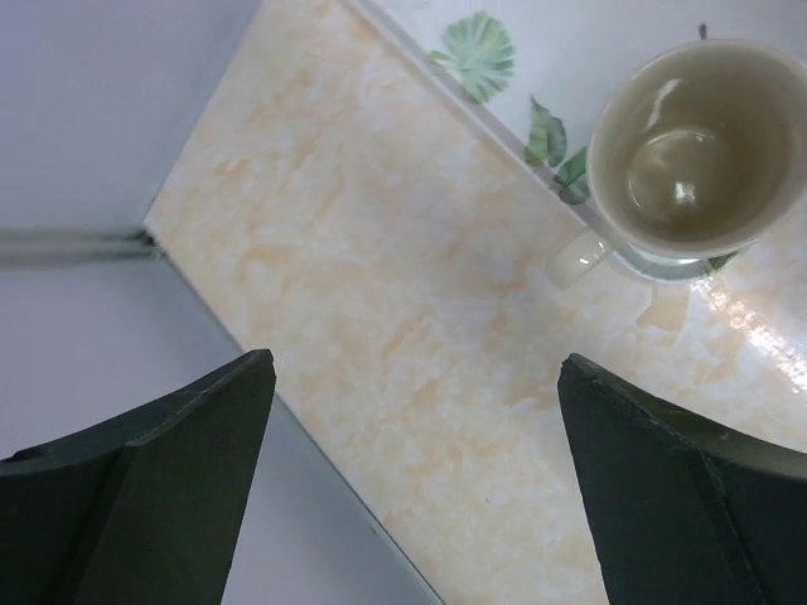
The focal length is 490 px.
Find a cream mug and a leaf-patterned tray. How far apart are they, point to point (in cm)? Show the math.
Cream mug: pixel (696, 163), depth ≈ 33.0 cm
Leaf-patterned tray: pixel (534, 66), depth ≈ 36.7 cm
Difference across the image ≈ 13.1 cm
Depth difference = 36.7 − 33.0 = 3.7 cm
Distance = √(difference across the image² + depth difference²) = √(13.1² + 3.7²) = 13.6 cm
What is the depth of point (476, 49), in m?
0.385
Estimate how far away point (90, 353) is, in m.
0.479
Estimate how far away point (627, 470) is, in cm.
10.0
